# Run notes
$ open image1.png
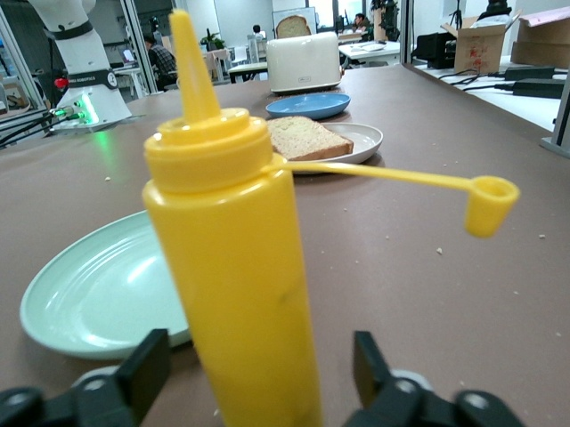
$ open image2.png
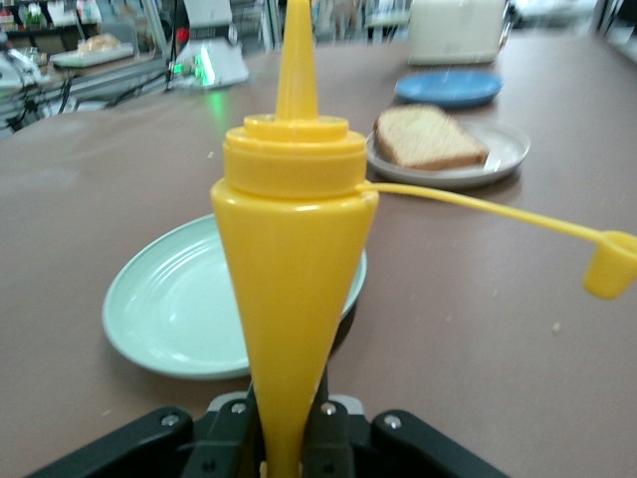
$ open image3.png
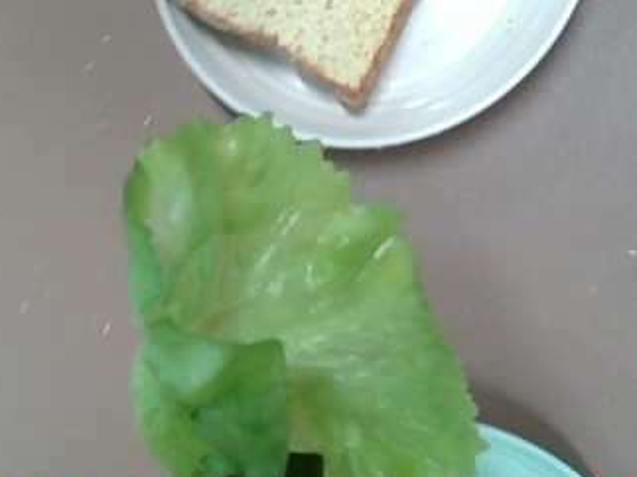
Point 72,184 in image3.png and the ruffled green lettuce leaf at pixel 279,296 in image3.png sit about 242 millimeters from each other.
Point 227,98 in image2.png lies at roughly 918 millimeters from the camera.
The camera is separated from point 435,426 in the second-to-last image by 209 millimeters.
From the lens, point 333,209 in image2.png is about 85 millimeters away.
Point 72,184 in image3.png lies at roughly 395 millimeters from the camera.
